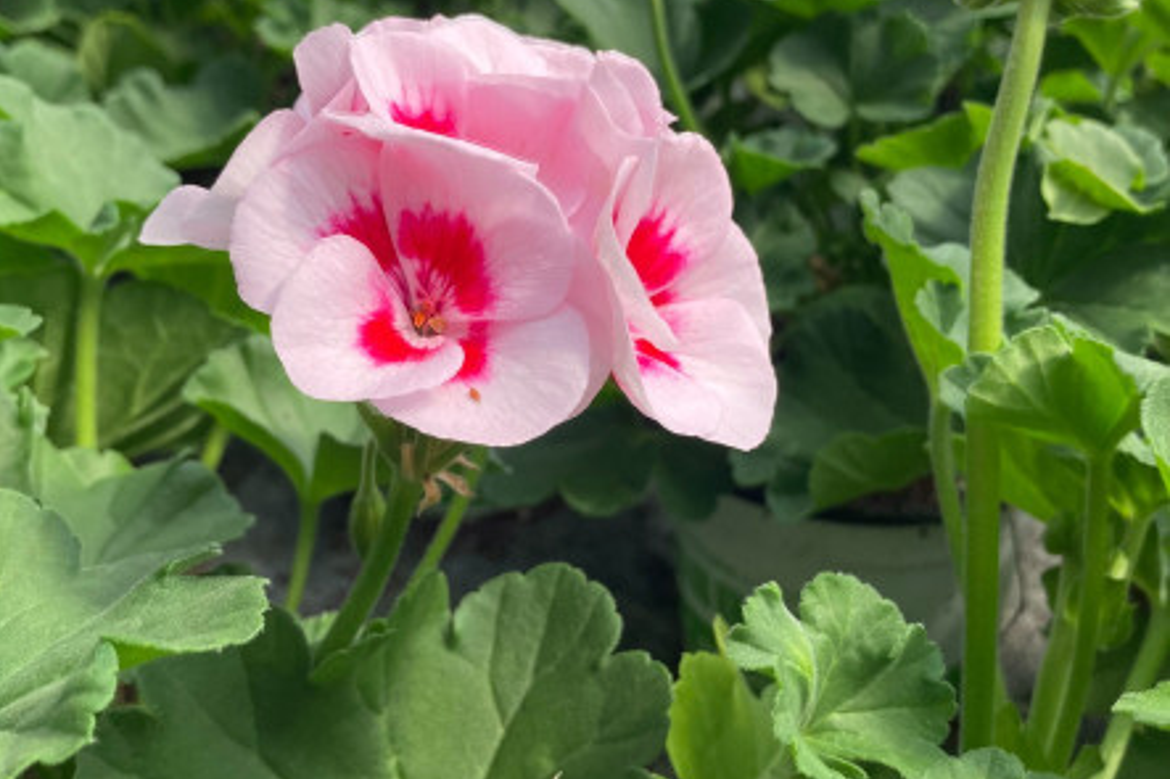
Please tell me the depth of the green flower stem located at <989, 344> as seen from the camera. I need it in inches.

approx. 20.1 inches

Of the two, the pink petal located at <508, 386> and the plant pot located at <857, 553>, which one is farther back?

the plant pot

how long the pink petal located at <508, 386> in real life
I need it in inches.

approx. 1.2 inches

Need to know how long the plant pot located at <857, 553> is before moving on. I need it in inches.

approx. 3.9 inches

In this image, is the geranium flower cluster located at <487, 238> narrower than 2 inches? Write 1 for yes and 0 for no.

0

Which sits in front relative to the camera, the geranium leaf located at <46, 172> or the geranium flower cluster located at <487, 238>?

the geranium flower cluster

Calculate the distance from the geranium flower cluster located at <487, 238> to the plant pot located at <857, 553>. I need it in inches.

approx. 11.3 inches

